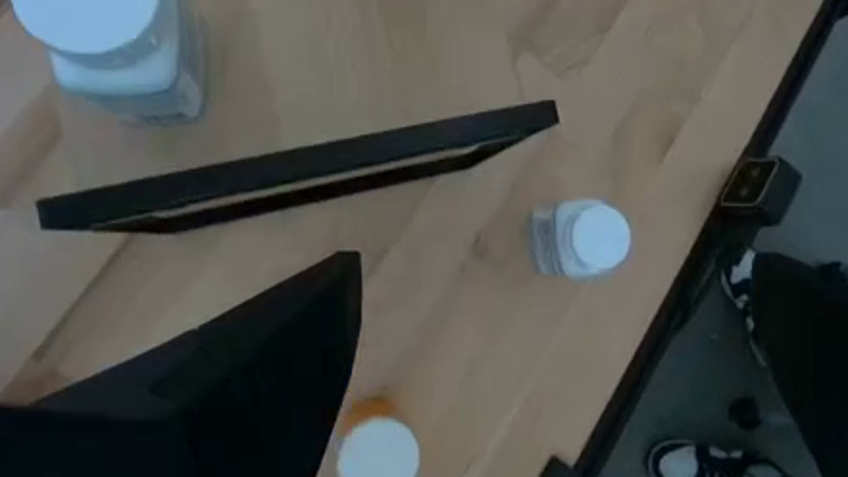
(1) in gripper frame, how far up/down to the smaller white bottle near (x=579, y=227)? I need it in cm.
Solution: 10.4 cm down
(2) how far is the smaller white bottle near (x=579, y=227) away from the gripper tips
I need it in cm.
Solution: about 27.3 cm
